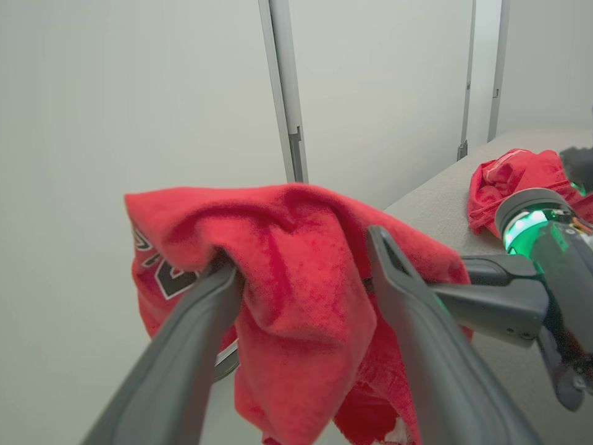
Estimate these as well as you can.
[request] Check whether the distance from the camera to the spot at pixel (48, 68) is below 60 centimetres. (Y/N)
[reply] Y
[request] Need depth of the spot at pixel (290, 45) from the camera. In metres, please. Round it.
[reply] 0.63 metres, roughly.
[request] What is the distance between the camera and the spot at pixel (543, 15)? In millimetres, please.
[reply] 959 millimetres from the camera.
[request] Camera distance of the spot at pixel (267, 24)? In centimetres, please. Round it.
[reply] Depth: 57 centimetres.
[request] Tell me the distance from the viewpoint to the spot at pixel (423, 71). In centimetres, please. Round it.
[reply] I'd estimate 100 centimetres.
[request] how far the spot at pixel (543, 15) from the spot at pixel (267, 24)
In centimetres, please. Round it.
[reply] roughly 107 centimetres
